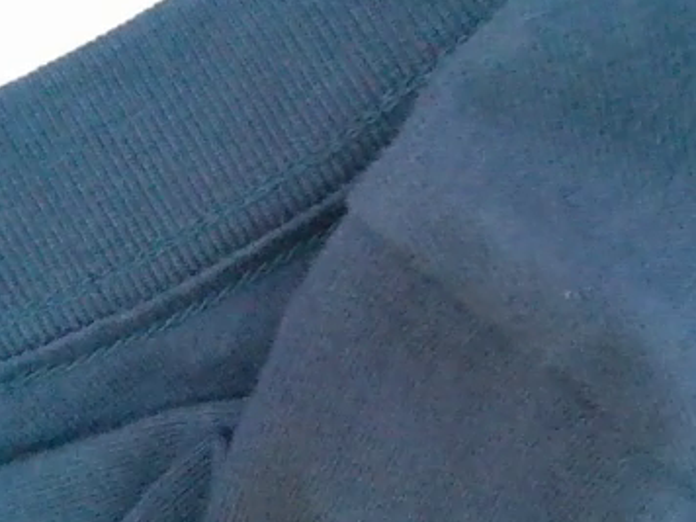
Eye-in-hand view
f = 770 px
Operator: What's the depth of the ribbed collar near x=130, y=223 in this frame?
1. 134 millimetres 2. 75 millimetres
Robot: 2
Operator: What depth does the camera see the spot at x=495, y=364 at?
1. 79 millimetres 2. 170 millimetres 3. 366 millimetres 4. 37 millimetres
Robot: 1
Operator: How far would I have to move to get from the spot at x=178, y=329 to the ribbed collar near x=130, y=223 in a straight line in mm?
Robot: 12 millimetres
